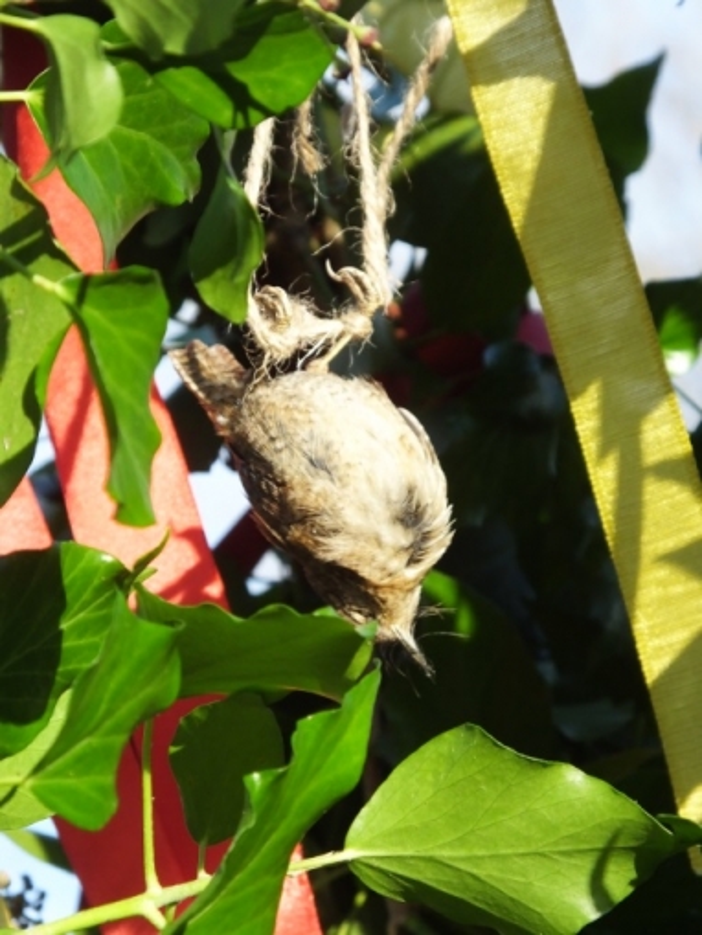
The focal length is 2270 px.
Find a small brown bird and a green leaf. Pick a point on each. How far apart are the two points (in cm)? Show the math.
Small brown bird: at (333, 482), depth ≈ 55.2 cm
Green leaf: at (283, 818), depth ≈ 45.7 cm
Gap in the image plane ≈ 6.8 cm
Depth gap = 55.2 - 45.7 = 9.5 cm
Total distance = sqrt(gap in the image plane^2 + depth gap^2) = sqrt(6.8^2 + 9.5^2) = 11.7 cm
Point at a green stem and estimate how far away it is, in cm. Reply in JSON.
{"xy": [147, 811], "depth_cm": 49.6}
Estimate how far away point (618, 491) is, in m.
0.606
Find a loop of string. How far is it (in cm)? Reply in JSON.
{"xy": [370, 281], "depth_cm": 58.7}
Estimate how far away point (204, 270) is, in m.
0.531
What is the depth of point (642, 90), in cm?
78.0
